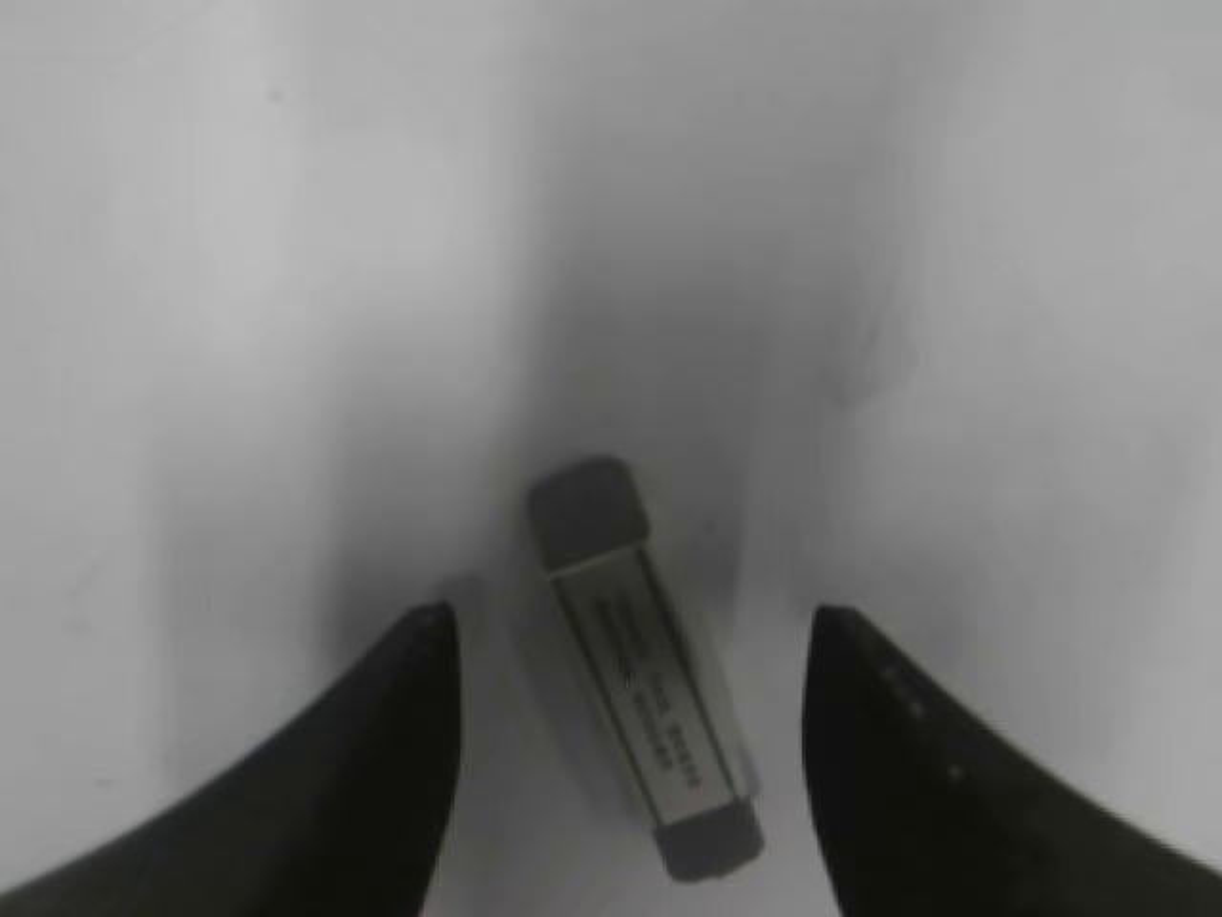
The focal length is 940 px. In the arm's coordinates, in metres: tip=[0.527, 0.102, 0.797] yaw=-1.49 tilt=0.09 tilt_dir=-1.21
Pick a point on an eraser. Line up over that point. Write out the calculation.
Eraser: at (642, 669)
Where the gripper would land: (623, 648)
Error right in the image ≈ 0.003 m
Error up in the image ≈ -0.003 m
Image right, in the arm's axes = (cos(yaw), sin(yaw)) = (cos(-1.49), sin(-1.49)) = (0.081, -0.997)
Image up, in the arm's axes = (-sin(yaw), cos(yaw)) = (0.997, 0.081)
Move = error right × image right + error up × image up = 0.003 × (0.081, -0.997) + (-0.003) × (0.997, 0.081) = (-0.003, -0.003) m
Goal = tip + move = (0.527, 0.102) + (-0.003, -0.003) = (0.524, 0.099) m
Distance to move = √((-0.003)² + (-0.003)²) = 0.004 m
Lined up before the move (within 0.02 m)? 0.004 < 0.02, so yes
